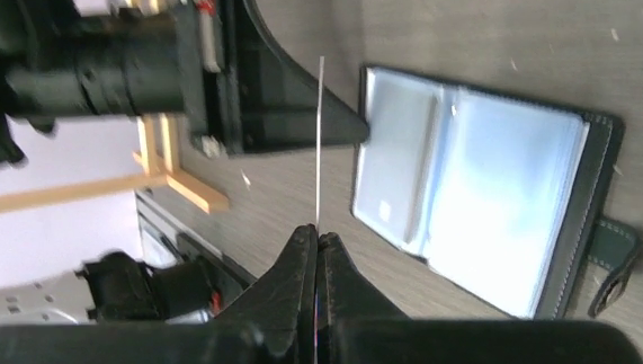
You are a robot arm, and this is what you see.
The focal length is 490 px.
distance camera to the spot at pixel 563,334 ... 3.4 cm
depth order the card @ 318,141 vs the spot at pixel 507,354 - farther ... the card @ 318,141
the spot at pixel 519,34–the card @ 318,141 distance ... 12.3 cm
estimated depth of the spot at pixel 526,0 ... 20.9 cm
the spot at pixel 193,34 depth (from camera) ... 24.4 cm
